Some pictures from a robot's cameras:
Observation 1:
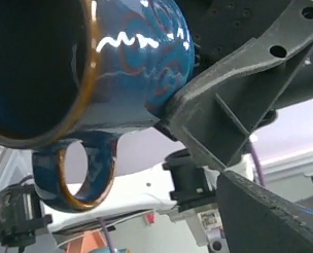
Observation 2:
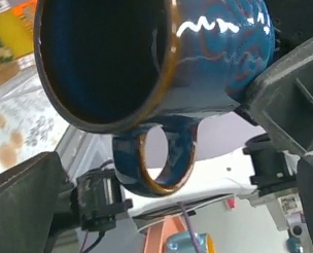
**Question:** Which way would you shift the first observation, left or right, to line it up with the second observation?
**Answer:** right

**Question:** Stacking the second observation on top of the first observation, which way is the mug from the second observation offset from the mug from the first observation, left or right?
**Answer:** right

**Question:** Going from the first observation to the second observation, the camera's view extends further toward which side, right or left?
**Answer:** left

